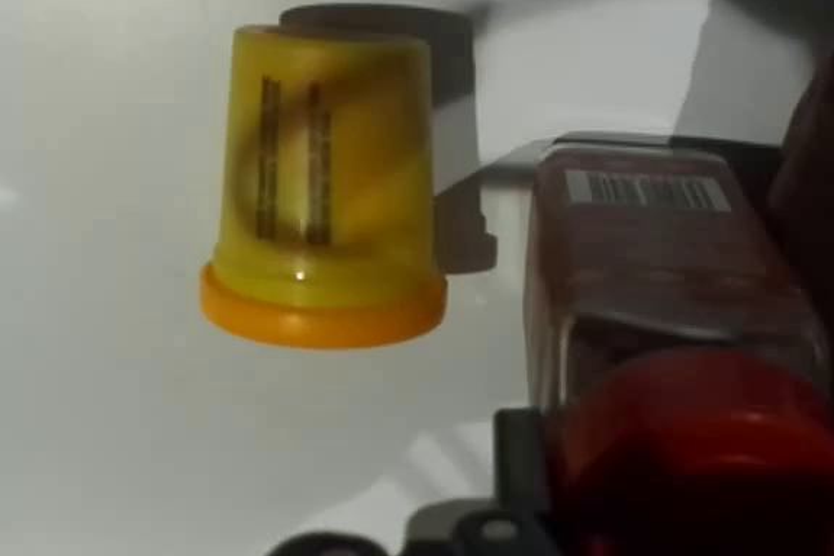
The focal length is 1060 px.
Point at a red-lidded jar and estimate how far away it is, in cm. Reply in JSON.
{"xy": [709, 485], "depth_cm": 14.3}
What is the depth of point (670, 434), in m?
0.143
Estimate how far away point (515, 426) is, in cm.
15.7
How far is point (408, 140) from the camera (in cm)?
20.0
